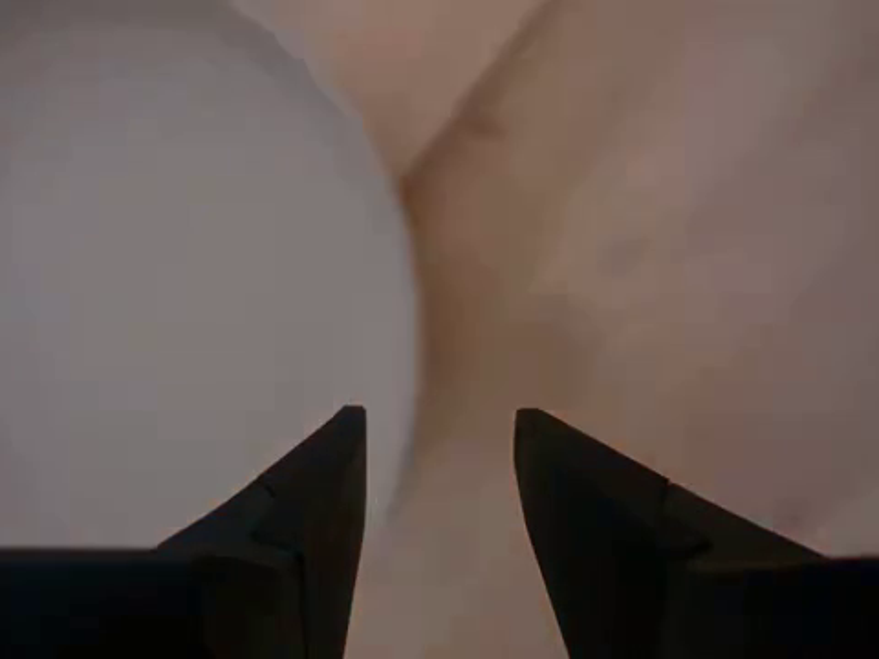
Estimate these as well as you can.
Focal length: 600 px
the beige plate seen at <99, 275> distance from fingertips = 133 millimeters
